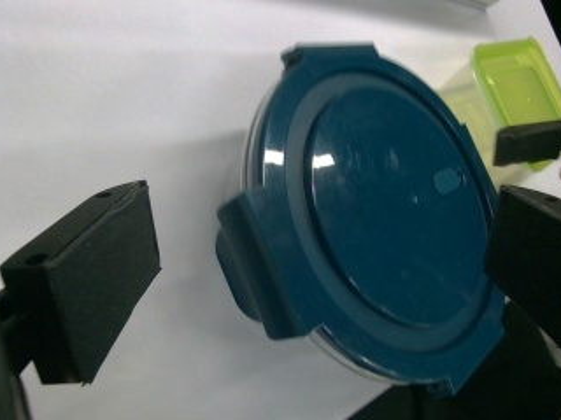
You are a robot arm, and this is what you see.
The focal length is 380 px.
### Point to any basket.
I can't tell, because I don't see any basket.

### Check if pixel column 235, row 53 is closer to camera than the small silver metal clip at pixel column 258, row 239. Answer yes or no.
I can't answer that: there isn't a small silver metal clip in the photo.

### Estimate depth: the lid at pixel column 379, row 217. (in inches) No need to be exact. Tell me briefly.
Roughly 6 inches.

